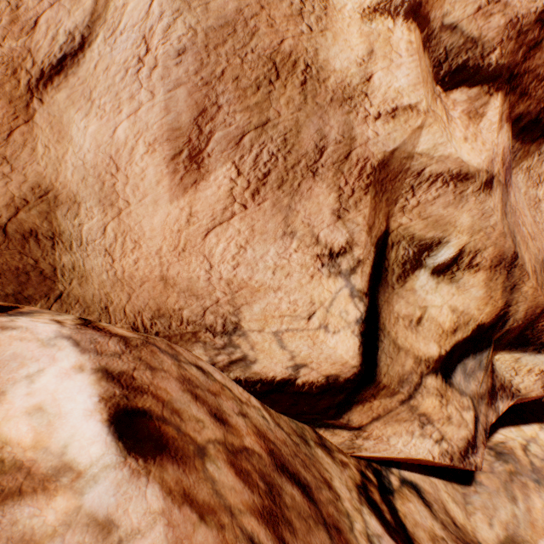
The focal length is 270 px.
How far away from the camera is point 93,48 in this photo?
2.13 metres

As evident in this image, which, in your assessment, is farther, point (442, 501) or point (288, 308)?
point (442, 501)

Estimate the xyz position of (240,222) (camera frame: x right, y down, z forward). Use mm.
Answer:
(-289, -451, 2465)

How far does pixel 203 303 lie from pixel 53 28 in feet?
8.21

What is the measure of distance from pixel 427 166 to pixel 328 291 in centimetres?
185

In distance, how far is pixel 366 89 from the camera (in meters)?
2.76

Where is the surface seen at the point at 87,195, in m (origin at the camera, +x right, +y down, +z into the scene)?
(-1.67, -0.70, 2.47)

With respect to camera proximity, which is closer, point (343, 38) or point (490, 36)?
point (343, 38)

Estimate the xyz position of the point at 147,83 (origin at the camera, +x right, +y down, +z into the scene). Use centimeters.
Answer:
(-96, -145, 209)

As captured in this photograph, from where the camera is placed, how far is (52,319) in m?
2.58

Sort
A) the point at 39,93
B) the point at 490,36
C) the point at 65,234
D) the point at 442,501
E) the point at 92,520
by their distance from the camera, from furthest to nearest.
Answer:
the point at 442,501
the point at 490,36
the point at 65,234
the point at 39,93
the point at 92,520

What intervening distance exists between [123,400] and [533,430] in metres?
7.59

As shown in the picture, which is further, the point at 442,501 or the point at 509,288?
the point at 442,501

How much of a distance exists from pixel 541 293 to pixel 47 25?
19.8 ft

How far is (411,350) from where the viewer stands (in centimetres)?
338

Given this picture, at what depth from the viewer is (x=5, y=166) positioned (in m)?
2.39

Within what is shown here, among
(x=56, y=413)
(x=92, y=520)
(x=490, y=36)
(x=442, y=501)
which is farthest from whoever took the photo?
(x=442, y=501)

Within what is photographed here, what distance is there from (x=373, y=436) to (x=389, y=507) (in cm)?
85

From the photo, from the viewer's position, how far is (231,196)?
2.44m

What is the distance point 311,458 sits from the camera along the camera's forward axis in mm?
3020

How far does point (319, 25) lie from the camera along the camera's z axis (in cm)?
255

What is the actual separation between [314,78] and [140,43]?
1451 millimetres

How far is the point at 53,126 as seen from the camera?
231cm
